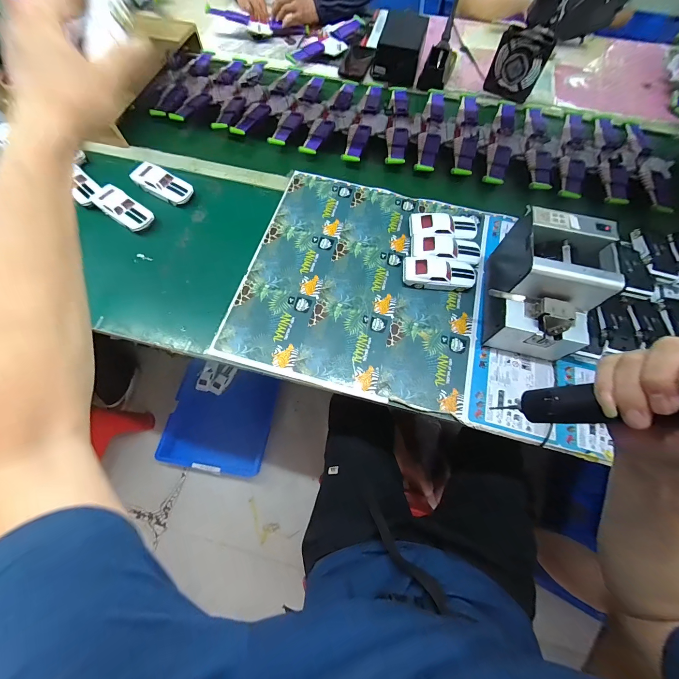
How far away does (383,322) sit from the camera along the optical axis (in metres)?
0.53

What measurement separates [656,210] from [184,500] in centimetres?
159.0

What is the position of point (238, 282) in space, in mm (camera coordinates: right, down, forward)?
(-192, -109, 554)

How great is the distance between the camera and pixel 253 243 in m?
0.59

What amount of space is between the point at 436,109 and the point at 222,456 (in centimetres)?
130.8

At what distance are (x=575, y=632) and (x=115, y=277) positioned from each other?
54.97 inches

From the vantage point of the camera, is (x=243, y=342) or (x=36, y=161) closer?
(x=36, y=161)

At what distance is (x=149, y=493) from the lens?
1076mm

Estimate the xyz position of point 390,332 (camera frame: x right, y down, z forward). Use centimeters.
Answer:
(9.1, -1.2, 52.0)

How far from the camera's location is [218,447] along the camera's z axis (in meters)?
1.14

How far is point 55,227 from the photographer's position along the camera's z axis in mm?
223

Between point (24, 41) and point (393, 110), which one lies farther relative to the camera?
point (393, 110)

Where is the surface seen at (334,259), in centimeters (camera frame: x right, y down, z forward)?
(-1.0, -15.7, 57.8)

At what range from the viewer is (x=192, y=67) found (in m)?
0.78

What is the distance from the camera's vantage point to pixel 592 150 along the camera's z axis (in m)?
0.70

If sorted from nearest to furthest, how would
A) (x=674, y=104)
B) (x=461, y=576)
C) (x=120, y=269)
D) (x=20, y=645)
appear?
(x=20, y=645)
(x=461, y=576)
(x=120, y=269)
(x=674, y=104)

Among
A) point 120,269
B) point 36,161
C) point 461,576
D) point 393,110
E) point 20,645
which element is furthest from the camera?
point 393,110

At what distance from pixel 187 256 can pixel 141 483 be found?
955 mm

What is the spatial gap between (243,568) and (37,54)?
1.25m

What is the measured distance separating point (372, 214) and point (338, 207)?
76 millimetres

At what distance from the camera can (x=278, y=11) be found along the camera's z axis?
880 mm

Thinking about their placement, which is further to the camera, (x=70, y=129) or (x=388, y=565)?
(x=388, y=565)

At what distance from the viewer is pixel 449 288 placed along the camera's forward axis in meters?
0.55
